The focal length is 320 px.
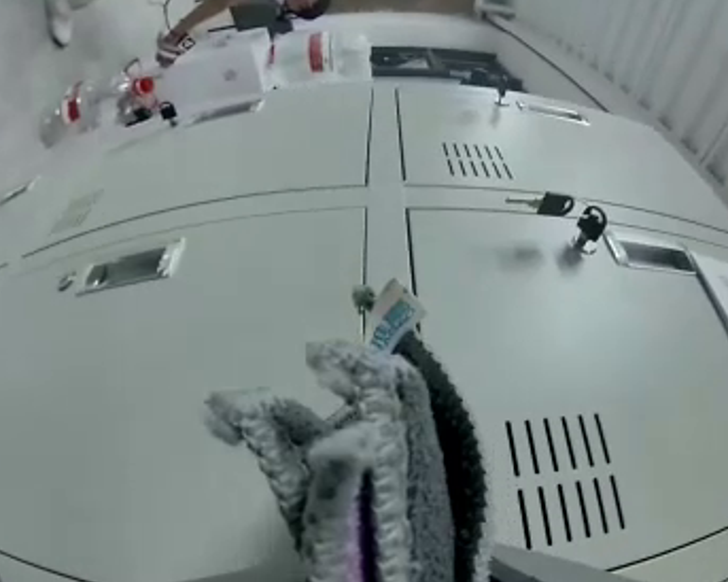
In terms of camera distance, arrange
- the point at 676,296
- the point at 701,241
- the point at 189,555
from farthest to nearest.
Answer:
the point at 701,241 → the point at 676,296 → the point at 189,555

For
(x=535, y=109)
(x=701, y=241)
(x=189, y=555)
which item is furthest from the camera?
(x=535, y=109)

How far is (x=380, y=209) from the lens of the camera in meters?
0.263

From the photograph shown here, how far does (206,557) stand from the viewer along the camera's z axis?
115 mm

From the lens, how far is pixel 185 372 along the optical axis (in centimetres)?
18.2

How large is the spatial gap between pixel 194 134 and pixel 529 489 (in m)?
0.512

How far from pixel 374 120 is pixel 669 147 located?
476mm

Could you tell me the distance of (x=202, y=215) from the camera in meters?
0.281

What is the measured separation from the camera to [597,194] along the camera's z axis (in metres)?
0.279

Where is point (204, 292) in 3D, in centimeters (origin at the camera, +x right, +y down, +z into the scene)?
(-11.0, -0.3, 22.2)

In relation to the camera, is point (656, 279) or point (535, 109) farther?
point (535, 109)

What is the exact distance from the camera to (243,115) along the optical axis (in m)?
0.424

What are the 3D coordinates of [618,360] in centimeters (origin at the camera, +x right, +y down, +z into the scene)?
(16.0, 3.5, 16.2)

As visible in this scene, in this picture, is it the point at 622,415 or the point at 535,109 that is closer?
the point at 622,415

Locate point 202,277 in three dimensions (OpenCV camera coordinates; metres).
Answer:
(-0.116, -0.014, 0.232)

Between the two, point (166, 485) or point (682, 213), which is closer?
point (166, 485)

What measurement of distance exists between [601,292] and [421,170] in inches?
7.36

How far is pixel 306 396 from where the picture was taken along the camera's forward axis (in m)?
0.165

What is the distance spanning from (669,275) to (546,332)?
156 mm

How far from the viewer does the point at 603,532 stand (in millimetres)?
100

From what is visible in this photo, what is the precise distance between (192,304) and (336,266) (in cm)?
10.2

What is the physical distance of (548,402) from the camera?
0.490 ft

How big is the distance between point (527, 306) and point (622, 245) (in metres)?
0.132
